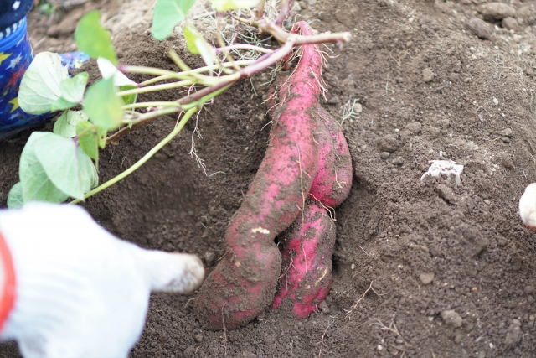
Query: How far apart are the sweet potato @ (267, 206) and the sweet potato root tip @ (306, 262) in real space, point to point? A rough figure will do.
Result: 6 centimetres
Query: How far apart are the heart-shaped leaf @ (42, 83) and the plant stem @ (144, 158) in real space, point to point? A rough figure will do.
Result: 9 centimetres
Query: What size is the sweet potato root tip @ (306, 262) along its longest edge? A rough figure will do.
Result: 9 centimetres
Query: How big is the sweet potato @ (267, 206) along its longest side? A rough figure will do.
Result: 24 centimetres
Query: 10 centimetres of clearance, enough for the sweet potato @ (267, 206)?
Result: yes
Query: 8.4 centimetres wide hole, the sweet potato root tip @ (306, 262) pass or not
Result: yes
